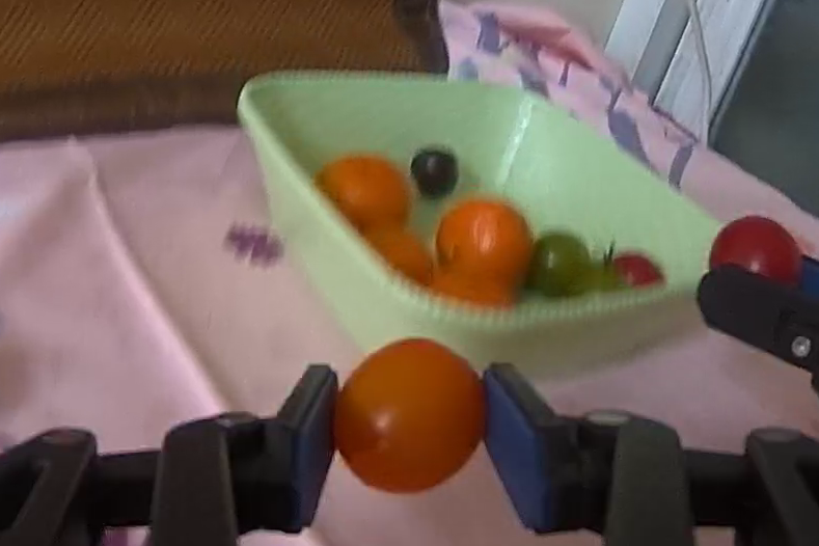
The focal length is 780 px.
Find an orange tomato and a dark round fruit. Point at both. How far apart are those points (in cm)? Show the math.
Orange tomato: at (410, 416), depth: about 13.9 cm
Dark round fruit: at (434, 169), depth: about 37.0 cm
Offset across the image: about 5.6 cm
Depth offset = 37.0 - 13.9 = 23.1 cm
Total distance = sqrt(offset across the image^2 + depth offset^2) = sqrt(5.6^2 + 23.1^2) = 23.8 cm
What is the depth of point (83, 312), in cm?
24.5
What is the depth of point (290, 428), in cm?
11.4
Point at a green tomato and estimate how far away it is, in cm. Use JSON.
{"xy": [558, 263], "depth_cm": 30.9}
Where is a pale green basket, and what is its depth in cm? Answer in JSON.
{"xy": [507, 320], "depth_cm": 22.0}
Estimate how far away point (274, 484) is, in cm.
10.1
